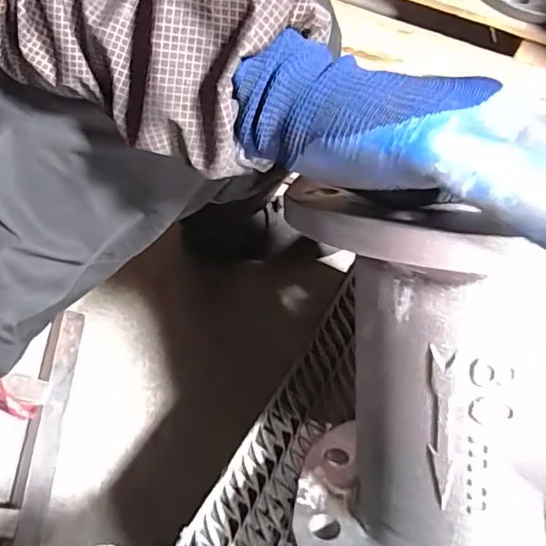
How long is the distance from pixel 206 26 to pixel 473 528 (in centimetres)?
27.5

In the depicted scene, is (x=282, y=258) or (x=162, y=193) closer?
(x=162, y=193)

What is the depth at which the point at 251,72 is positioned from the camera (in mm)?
209

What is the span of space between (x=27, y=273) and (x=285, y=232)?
0.378 metres

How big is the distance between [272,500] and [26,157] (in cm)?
31.4

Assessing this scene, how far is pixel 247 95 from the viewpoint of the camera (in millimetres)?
214

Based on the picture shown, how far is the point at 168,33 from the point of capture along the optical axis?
20.8cm

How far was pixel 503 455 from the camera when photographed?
28.7 centimetres

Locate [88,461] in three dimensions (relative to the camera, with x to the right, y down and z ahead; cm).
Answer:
(-21.6, 20.3, 64.4)

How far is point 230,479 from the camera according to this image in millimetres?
447

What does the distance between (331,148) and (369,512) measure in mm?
232

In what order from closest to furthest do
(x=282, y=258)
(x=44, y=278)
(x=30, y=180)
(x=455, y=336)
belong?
(x=455, y=336) → (x=30, y=180) → (x=44, y=278) → (x=282, y=258)

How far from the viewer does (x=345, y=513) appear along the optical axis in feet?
1.218

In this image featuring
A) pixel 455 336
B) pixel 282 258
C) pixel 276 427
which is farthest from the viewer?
pixel 282 258

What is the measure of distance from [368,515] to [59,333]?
438 mm

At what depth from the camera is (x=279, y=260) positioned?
0.740 m

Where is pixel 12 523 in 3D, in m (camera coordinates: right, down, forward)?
(-0.267, 0.242, 0.576)

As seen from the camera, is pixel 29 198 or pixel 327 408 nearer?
pixel 29 198

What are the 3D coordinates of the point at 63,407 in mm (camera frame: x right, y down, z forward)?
(-247, 146, 639)

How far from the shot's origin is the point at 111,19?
22.5 centimetres

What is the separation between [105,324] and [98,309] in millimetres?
22

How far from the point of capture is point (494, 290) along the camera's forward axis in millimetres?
259

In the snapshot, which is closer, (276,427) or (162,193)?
(162,193)
